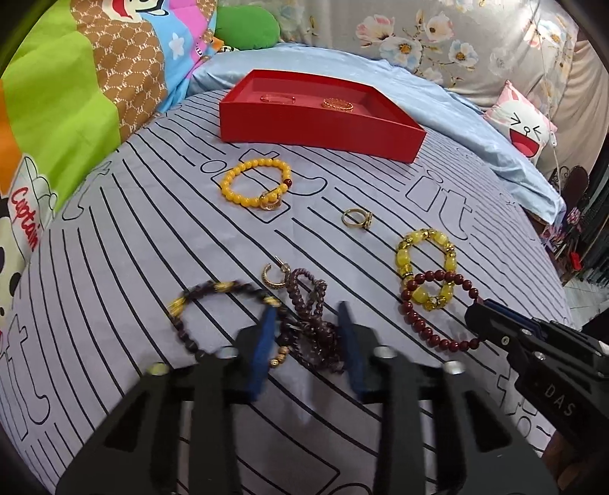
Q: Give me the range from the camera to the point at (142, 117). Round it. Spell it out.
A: Twenty-six centimetres
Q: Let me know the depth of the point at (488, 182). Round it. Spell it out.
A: Thirty-one centimetres
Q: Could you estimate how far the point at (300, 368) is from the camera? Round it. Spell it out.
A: Eleven centimetres
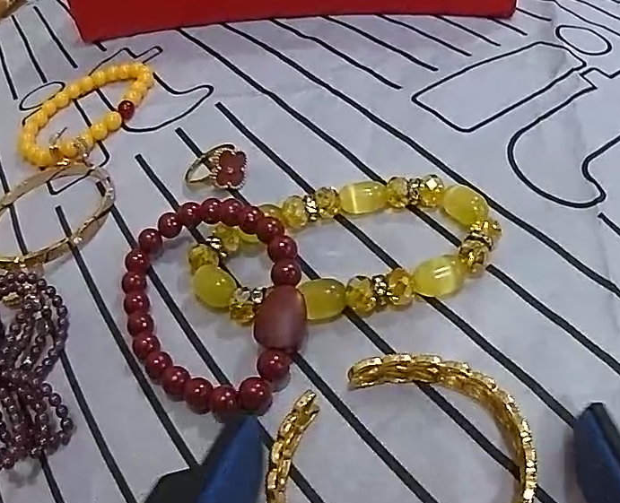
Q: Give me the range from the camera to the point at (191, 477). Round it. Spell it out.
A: Nine centimetres
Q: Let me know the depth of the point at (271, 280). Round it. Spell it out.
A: Fourteen centimetres
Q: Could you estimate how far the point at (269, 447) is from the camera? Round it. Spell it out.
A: Twelve centimetres
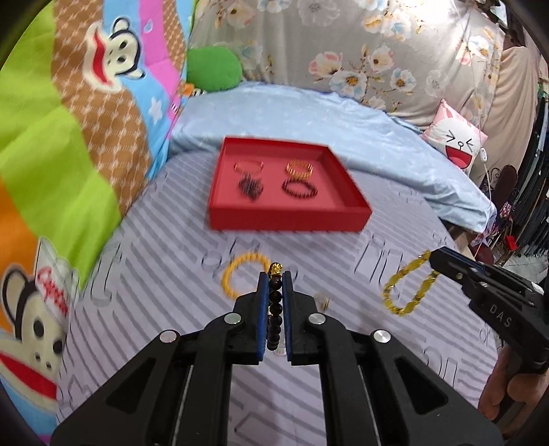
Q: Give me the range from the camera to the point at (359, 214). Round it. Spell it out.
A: Thirty centimetres
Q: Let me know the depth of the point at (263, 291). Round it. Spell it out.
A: Ten centimetres
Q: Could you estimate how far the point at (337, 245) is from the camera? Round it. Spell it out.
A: Thirty-one centimetres
